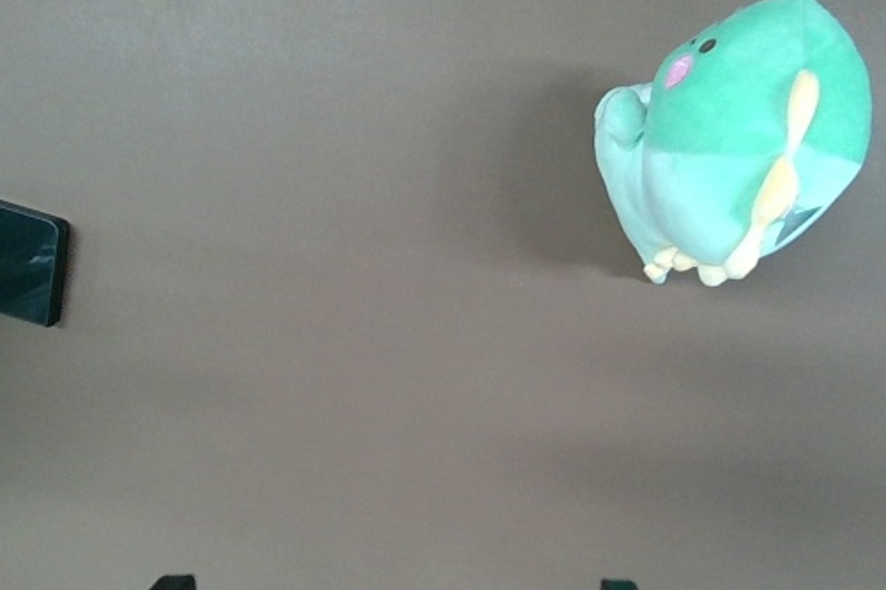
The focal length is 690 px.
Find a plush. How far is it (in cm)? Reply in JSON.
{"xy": [725, 154], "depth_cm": 31.9}
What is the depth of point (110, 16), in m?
0.474
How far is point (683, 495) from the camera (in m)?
0.543
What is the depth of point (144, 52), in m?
0.479
